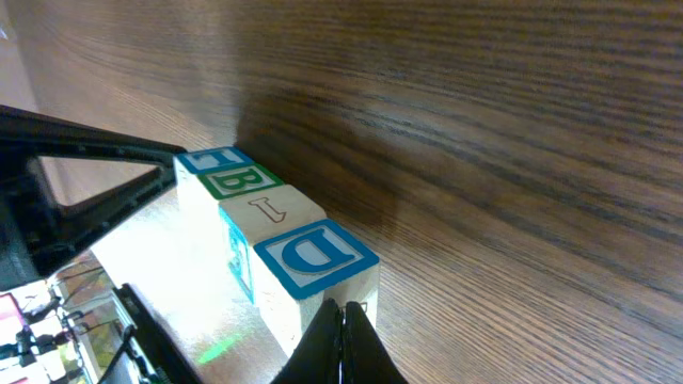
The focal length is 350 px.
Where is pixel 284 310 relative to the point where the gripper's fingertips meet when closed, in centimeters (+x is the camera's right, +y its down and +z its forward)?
(-1.5, -0.1, 0.3)

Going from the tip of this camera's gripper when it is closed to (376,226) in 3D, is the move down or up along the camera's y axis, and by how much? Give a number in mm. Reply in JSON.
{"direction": "up", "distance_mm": 22}

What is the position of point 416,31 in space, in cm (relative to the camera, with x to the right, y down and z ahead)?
(2.2, -4.6, 9.9)

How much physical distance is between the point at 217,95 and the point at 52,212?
0.301ft

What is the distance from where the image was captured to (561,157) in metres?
0.082

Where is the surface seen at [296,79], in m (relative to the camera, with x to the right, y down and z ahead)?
(-0.017, -0.045, 0.139)

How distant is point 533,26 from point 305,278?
8.5 centimetres

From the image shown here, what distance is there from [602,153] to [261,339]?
21.7 centimetres

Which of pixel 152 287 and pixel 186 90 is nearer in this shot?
pixel 186 90

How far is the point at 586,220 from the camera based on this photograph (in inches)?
3.24

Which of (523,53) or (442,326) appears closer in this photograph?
(523,53)

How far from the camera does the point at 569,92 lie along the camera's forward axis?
0.078 m

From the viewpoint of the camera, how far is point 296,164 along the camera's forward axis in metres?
0.154

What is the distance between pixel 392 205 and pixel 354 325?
0.055 metres

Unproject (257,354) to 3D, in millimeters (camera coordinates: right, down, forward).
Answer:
(-57, 115, 242)

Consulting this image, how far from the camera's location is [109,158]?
5.98 inches

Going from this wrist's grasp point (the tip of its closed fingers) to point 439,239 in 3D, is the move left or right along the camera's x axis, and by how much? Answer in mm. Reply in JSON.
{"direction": "right", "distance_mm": 33}

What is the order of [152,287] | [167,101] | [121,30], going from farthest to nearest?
[152,287], [121,30], [167,101]

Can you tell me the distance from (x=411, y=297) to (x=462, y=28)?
0.090m

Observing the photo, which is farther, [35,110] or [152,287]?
[35,110]

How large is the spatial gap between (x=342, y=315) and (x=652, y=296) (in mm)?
71

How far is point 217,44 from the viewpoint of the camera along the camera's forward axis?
0.171 meters

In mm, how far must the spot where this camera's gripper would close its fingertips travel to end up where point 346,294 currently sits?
7

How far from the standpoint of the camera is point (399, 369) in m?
0.143

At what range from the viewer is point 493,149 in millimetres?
93

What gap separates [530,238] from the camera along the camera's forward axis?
0.092 m

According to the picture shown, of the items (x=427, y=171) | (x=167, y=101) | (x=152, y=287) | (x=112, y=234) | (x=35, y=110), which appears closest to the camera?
(x=427, y=171)
